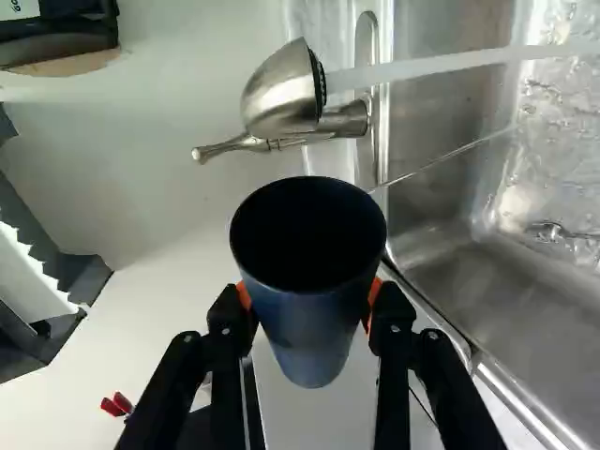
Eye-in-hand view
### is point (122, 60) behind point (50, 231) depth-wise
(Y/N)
N

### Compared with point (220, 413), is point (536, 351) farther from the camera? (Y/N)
Y

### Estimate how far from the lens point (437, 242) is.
about 17.1 inches

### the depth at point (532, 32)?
about 11.2 inches

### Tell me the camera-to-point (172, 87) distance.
about 13.9 inches

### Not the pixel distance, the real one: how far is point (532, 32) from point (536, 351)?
about 16.4 inches

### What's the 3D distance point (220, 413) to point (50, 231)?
about 20.5 inches

